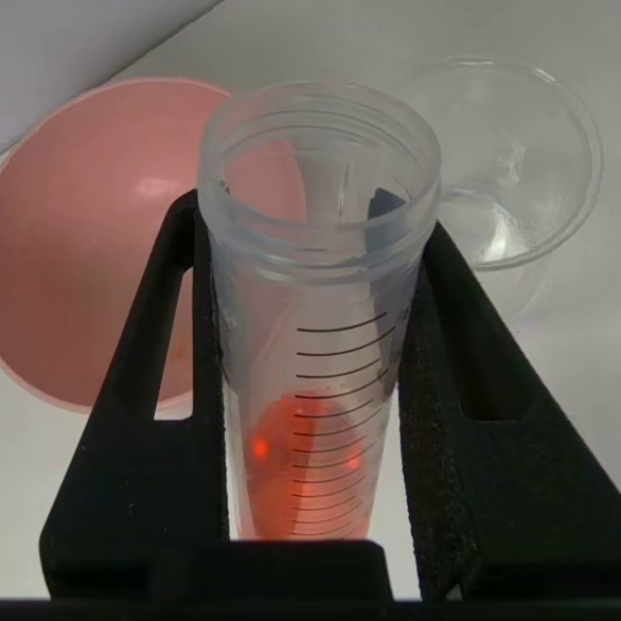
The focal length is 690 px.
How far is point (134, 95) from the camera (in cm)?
31.4
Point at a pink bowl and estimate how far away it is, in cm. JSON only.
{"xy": [89, 182], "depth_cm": 34.1}
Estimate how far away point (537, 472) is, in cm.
7.0
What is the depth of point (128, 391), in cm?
8.2
